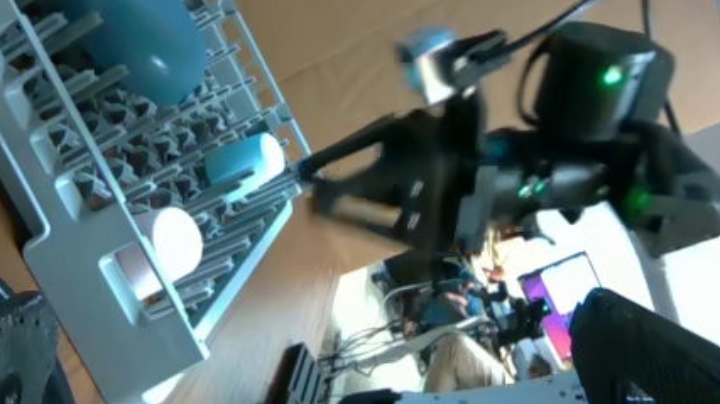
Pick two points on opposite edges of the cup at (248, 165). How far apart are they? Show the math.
Real span ≈ 10.0 cm
Endpoints: (208, 180), (283, 154)
Span in pixels = √((283 - 208)² + (180 - 154)²) = 79 px
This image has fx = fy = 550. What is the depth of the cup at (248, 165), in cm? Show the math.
Depth = focal length · real span / span in pixels = 550 · 10.0 / 79 = 69.6 cm
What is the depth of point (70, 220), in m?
0.413
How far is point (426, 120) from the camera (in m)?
0.359
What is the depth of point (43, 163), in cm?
40.8
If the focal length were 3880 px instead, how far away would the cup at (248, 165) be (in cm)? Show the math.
Depth = focal length · real span / span in pixels = 3880 · 10.0 / 79 = 491.1 cm
